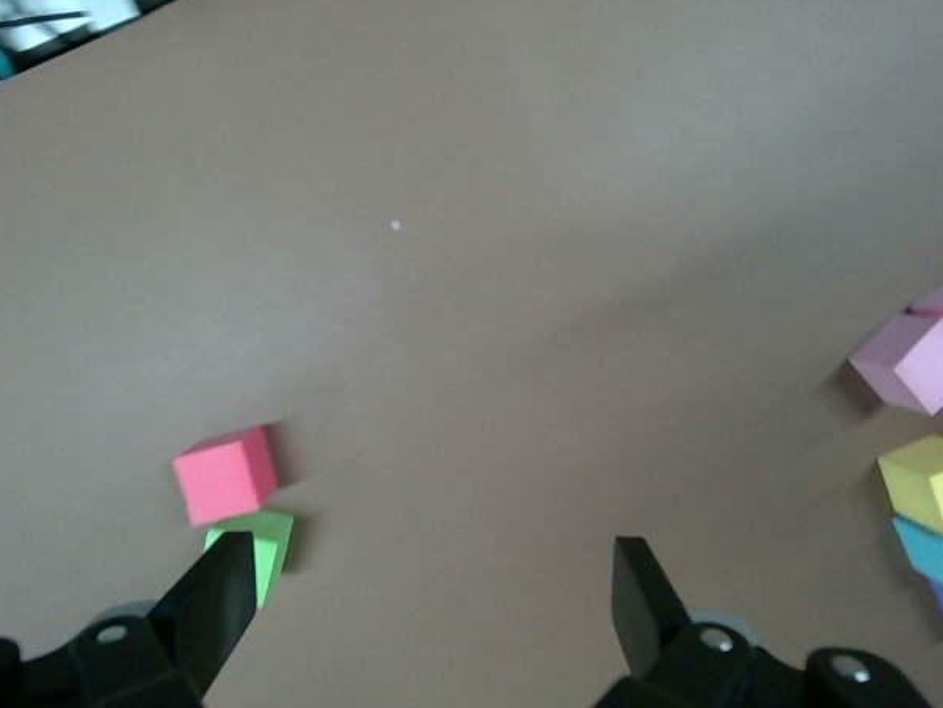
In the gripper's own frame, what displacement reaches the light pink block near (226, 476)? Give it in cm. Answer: Shift 19.8 cm left, 8.4 cm down and 33.9 cm forward.
